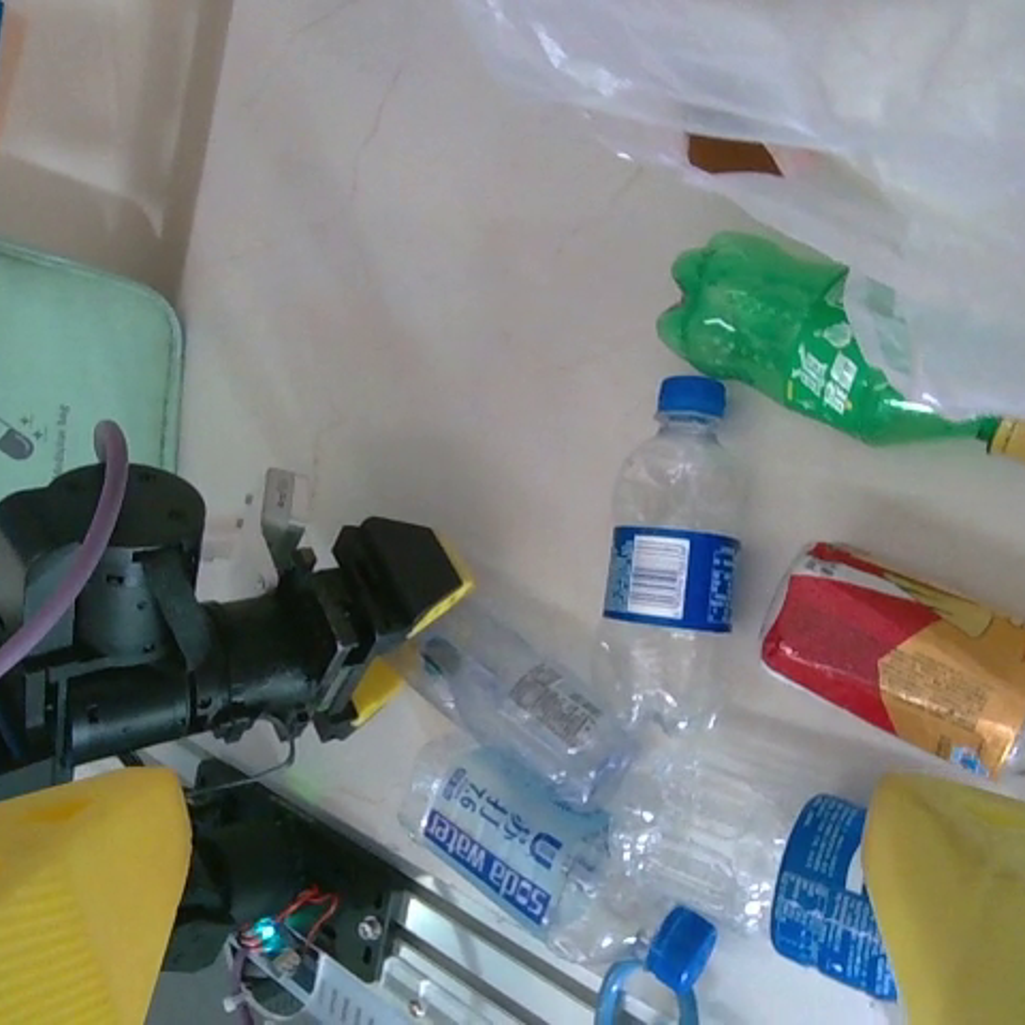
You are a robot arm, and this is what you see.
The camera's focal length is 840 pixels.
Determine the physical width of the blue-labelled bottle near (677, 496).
5.3 cm
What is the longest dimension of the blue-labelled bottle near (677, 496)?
15.3 cm
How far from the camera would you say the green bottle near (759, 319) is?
33.3 cm
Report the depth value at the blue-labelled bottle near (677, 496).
35.7 cm
